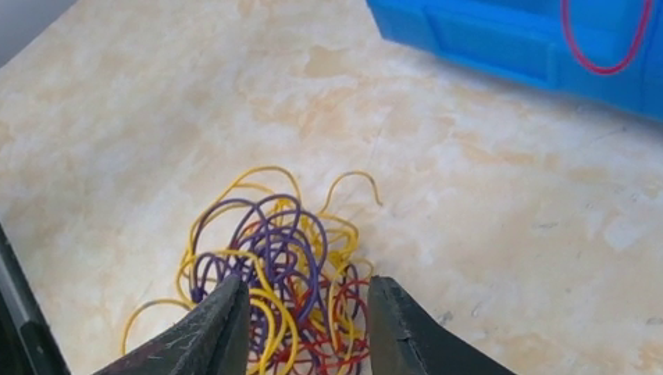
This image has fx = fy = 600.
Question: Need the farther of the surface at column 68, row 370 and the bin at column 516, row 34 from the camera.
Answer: The surface at column 68, row 370 is farther.

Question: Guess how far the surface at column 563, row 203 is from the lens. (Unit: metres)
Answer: Depth: 0.281 metres.

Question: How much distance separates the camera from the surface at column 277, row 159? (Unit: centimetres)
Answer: I'd estimate 37.0 centimetres.

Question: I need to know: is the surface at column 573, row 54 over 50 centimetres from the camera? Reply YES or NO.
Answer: NO

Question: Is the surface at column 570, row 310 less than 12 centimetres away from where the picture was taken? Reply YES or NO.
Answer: NO

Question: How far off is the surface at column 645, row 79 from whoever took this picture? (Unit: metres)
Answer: Roughly 0.244 metres.

